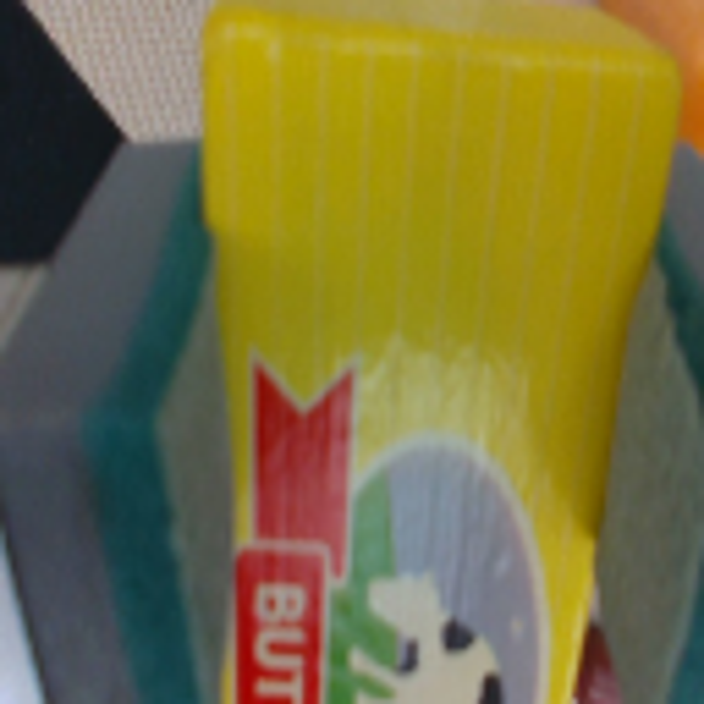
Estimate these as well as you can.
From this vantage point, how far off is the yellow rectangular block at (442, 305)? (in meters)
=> 0.065 meters.
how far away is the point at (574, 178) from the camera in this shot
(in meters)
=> 0.063 meters.
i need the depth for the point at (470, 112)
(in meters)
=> 0.061 meters.
